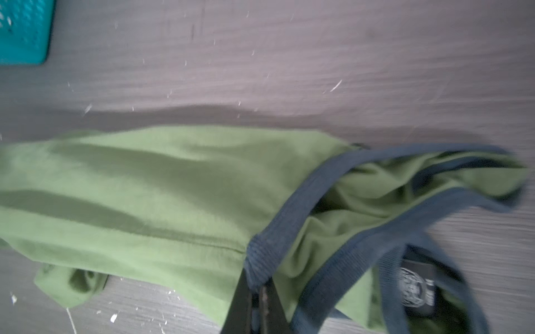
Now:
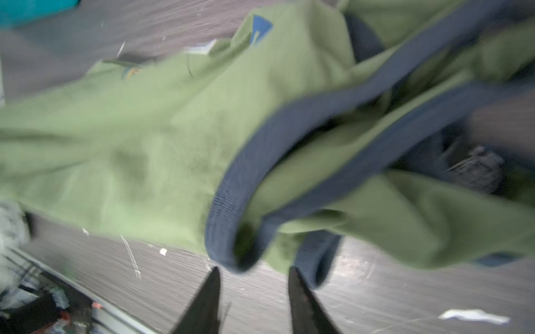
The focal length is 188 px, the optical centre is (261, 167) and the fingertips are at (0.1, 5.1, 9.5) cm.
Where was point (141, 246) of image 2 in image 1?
[87, 314]
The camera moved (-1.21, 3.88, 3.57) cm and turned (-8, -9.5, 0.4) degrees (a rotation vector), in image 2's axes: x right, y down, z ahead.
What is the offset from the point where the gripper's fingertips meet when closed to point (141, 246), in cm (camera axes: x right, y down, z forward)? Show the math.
Match in image 1: (87, 314)
Lens distortion: small, but non-square pixels can throw off triangulation
Estimated depth ~ 27.6 cm
Right of the camera ~ -17.6 cm
Down from the camera ~ 10.8 cm
Offset = (right, down, depth) - fingertips = (-17.6, 10.8, 27.6) - (0.1, 5.1, 9.5) = (-17.7, 5.7, 18.1) cm
Is that point where the fingertips would close? no
